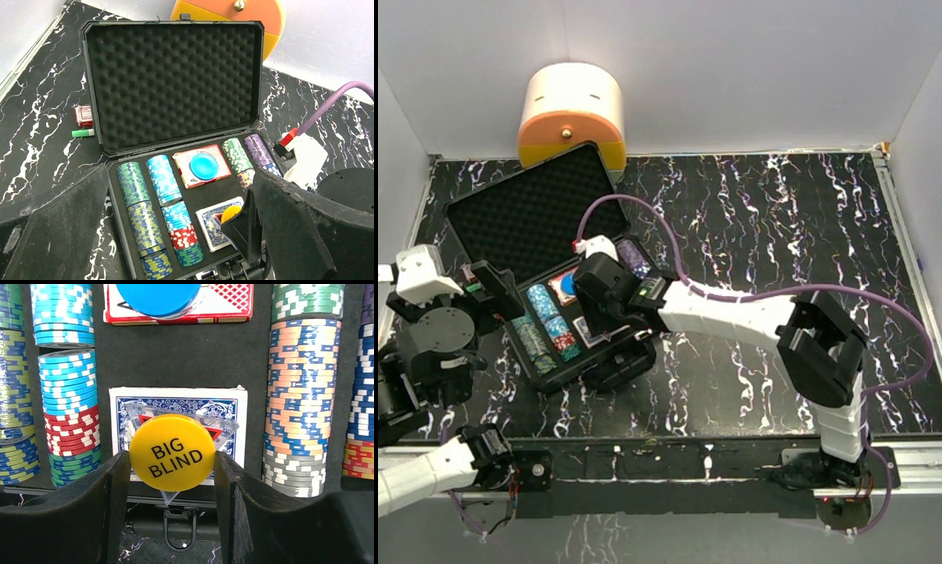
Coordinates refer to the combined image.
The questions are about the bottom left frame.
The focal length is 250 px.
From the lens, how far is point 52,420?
167mm

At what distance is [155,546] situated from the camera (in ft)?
0.825

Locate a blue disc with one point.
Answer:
(158, 296)

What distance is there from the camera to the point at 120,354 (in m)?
0.169

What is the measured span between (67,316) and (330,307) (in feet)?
0.499

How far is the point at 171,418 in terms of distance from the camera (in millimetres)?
139

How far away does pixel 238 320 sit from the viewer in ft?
0.504

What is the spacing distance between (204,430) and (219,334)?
6.3 cm

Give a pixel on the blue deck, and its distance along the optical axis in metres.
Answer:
[183,404], 0.163 metres

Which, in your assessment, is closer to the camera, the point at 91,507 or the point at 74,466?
the point at 91,507

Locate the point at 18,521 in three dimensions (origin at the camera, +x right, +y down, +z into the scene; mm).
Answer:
(-30, 17, 44)

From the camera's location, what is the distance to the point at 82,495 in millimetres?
78

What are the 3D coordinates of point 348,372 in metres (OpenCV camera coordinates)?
(0.098, -0.031, 0.153)

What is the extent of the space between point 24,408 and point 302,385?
0.613 feet

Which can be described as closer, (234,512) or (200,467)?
(234,512)

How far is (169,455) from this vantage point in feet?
0.477

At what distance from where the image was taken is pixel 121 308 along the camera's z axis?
0.155 m
